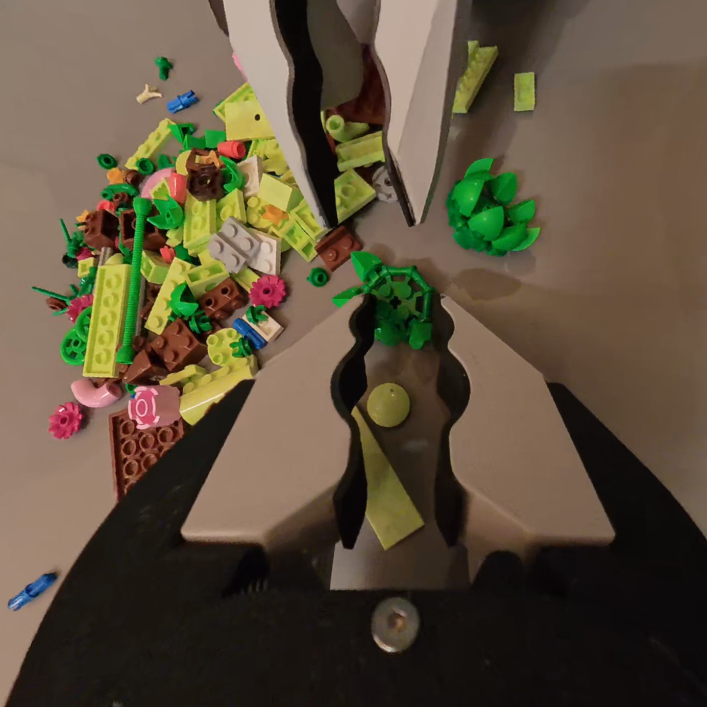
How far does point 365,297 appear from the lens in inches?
5.10

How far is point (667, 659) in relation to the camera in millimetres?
47

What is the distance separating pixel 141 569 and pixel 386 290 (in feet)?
0.352

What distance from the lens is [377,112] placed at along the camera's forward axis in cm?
17.1

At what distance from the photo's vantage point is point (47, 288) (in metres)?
0.216

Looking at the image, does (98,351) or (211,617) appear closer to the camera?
(211,617)

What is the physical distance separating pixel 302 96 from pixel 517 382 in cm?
11.1

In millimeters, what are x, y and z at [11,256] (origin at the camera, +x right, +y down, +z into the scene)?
(-168, -50, 228)

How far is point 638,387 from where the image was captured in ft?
0.417

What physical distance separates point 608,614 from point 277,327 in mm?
140

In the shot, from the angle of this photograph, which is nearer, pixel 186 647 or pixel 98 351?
pixel 186 647

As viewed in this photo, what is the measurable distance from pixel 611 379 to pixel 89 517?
204 mm

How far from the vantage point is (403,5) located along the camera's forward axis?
0.103 m

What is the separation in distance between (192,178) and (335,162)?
0.068 m

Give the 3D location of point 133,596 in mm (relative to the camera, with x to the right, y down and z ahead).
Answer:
(-29, 33, 61)

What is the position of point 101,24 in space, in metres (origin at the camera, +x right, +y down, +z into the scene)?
(-0.143, -0.192, 0.254)

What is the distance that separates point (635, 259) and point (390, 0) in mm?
113

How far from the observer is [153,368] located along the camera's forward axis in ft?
0.561

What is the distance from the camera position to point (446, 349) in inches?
4.07

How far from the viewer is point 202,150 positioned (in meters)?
0.193
